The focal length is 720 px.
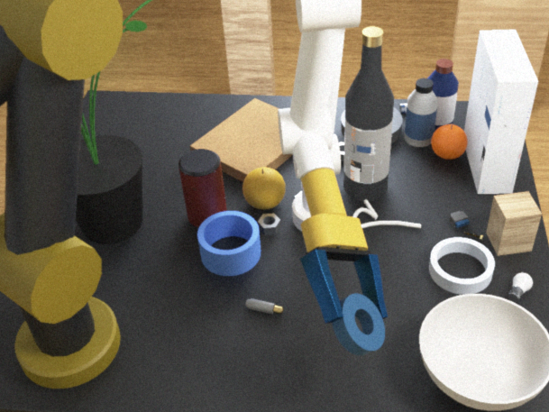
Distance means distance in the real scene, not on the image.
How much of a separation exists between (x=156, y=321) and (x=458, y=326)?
16.90 inches

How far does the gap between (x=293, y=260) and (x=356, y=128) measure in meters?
0.229

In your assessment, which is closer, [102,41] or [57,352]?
[102,41]

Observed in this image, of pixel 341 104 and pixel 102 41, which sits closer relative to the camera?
pixel 102 41

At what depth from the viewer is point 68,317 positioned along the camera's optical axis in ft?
2.978

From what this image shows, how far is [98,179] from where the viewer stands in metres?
1.094

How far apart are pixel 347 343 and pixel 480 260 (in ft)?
1.189

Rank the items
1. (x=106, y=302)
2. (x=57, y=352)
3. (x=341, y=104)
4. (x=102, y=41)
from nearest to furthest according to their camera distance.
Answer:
(x=102, y=41) → (x=57, y=352) → (x=106, y=302) → (x=341, y=104)

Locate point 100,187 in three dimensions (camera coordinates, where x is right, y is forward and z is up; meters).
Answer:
(-0.260, 1.080, 0.027)

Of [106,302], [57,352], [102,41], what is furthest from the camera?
[106,302]

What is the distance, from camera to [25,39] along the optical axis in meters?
0.722

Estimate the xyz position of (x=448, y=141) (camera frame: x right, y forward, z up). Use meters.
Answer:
(0.303, 1.248, 0.113)

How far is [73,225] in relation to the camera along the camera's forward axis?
88.4 centimetres

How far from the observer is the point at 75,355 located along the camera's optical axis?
976 millimetres

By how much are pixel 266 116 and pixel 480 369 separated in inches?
24.80

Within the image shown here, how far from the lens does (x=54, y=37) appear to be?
716 millimetres

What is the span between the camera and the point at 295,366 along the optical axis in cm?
98.7

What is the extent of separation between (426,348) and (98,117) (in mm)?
814

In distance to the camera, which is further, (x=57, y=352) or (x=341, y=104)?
(x=341, y=104)

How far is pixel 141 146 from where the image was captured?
1.358 metres

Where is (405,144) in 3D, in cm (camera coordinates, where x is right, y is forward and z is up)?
(24.1, 132.4, 11.3)

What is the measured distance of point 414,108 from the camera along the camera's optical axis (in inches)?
49.84

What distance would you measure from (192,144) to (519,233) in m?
0.589
